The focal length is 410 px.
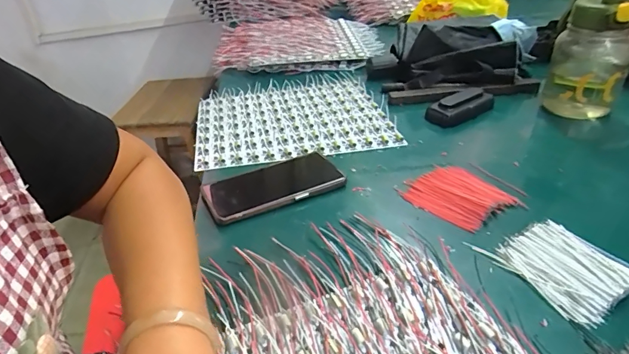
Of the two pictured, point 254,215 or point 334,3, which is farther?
point 334,3

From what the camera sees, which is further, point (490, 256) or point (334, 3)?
point (334, 3)

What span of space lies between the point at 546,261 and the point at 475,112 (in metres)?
0.300

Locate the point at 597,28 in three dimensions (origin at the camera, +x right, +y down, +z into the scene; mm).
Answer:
(352, -187, 545)

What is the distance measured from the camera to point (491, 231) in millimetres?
427

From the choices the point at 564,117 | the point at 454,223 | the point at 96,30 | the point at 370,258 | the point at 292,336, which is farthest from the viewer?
the point at 96,30

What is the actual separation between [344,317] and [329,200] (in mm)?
166

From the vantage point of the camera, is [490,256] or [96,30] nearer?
[490,256]

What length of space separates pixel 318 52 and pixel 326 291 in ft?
1.897

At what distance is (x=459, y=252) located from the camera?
1.318 ft

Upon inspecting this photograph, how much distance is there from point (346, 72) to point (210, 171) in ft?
1.244

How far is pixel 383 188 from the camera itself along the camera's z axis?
0.492 m

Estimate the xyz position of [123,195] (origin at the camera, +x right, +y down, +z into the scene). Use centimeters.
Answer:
(-15.3, 1.5, 31.0)

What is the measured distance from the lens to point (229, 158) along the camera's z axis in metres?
0.545

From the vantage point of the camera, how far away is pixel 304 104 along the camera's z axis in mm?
685

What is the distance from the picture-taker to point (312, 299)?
35.0cm

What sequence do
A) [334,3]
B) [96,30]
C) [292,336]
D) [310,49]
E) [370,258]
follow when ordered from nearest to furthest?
[292,336], [370,258], [310,49], [334,3], [96,30]

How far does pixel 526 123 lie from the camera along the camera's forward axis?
0.619 m

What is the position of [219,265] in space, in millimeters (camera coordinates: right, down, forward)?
(-89, 83, 374)

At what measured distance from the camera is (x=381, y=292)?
1.168 feet

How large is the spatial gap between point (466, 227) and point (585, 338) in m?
0.137

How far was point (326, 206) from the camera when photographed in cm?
46.8

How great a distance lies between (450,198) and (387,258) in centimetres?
11.6
